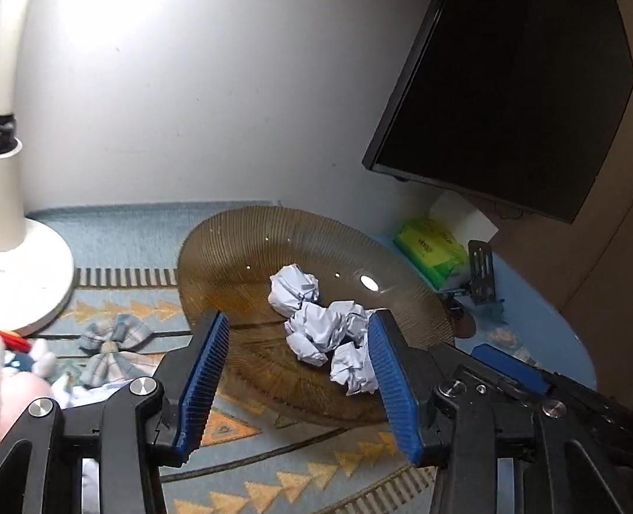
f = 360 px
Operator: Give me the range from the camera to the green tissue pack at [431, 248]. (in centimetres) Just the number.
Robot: 57.2
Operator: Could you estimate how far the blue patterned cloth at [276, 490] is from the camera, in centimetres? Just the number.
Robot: 21.9
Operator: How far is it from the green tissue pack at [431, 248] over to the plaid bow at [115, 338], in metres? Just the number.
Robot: 0.481
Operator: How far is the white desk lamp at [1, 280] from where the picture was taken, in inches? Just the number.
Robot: 8.7
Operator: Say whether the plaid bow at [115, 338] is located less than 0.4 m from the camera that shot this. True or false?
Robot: true
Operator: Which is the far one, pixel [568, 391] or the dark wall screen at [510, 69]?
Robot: dark wall screen at [510, 69]
